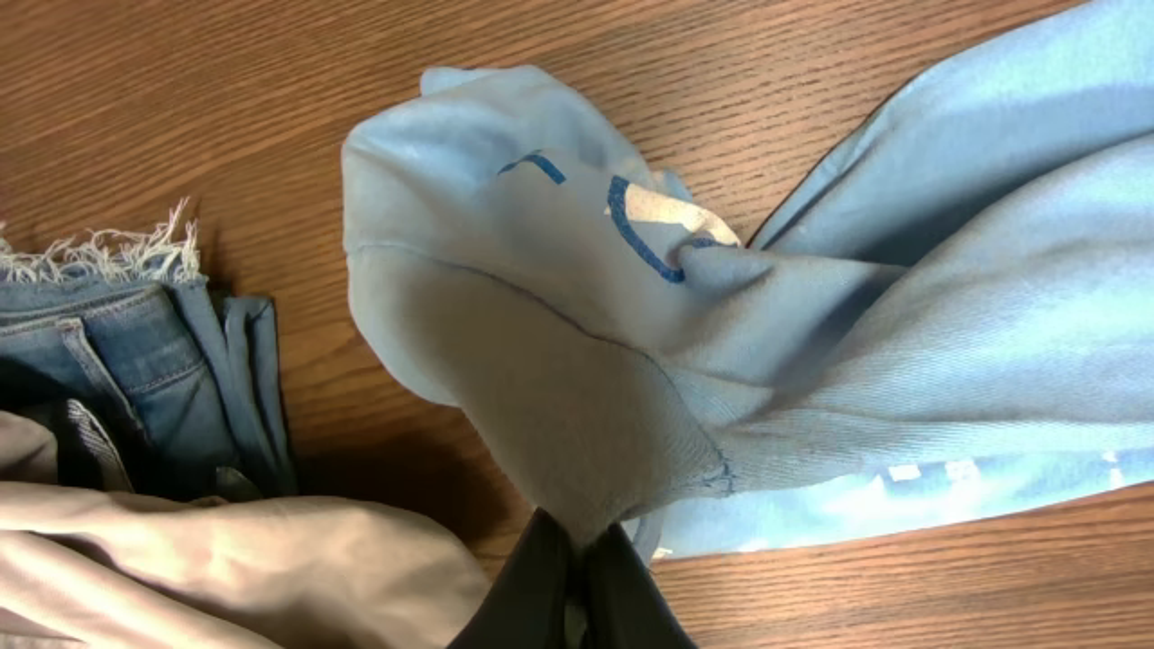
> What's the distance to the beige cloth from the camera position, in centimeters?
It's about 19.2 centimeters away.
